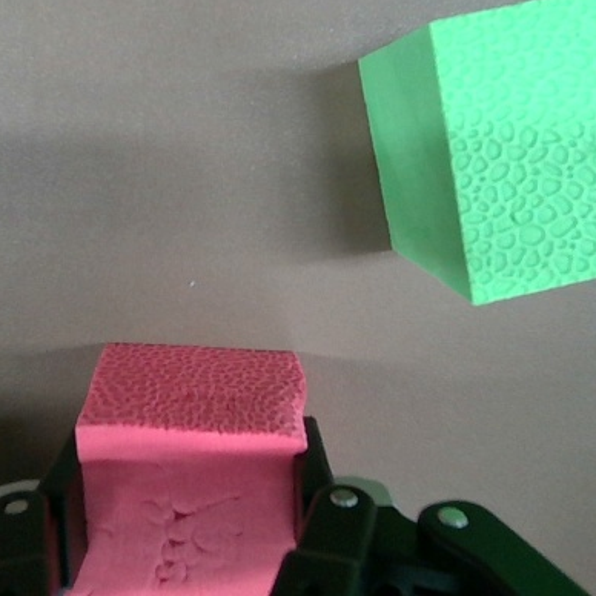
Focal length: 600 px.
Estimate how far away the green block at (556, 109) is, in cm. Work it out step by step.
Physical size ≈ 5.9 cm
Opposite edges: (532, 2), (594, 276)
Size in pixels = sqrt((594 - 532)^2 + (276 - 2)^2) = 281 px
Depth = focal length * physical size / size in pixels = 600 * 5.9 / 281 = 12.6 cm
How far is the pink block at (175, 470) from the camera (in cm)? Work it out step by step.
Physical size ≈ 4.7 cm
Opposite edges: (84, 469), (293, 473)
Size in pixels = sqrt((293 - 84)^2 + (473 - 469)^2) = 209 px
Depth = focal length * physical size / size in pixels = 600 * 4.7 / 209 = 13.5 cm
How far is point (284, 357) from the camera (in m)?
0.179
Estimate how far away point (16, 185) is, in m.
0.180
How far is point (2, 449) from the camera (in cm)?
19.3
